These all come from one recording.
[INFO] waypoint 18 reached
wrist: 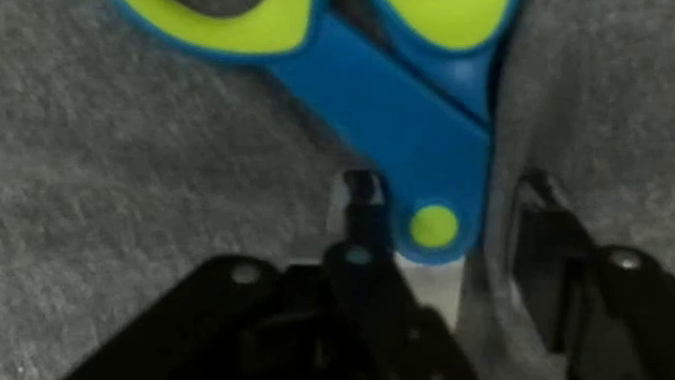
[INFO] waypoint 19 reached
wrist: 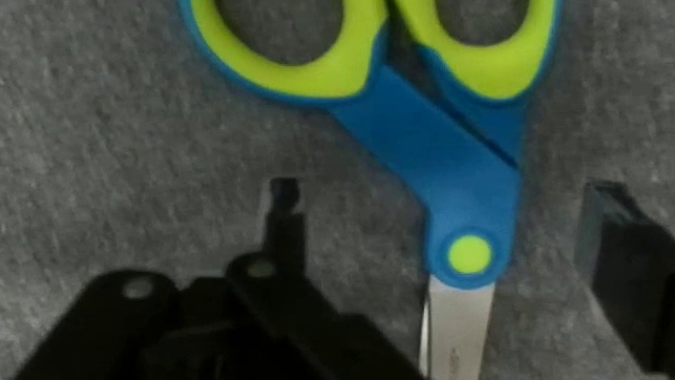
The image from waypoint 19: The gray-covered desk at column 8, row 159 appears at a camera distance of 0.19 m.
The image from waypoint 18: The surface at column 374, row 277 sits 0.12 m from the camera.
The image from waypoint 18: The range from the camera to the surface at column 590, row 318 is 0.13 m.
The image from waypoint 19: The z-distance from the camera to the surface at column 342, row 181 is 0.19 m.
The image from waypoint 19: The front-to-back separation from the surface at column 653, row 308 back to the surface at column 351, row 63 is 0.03 m.
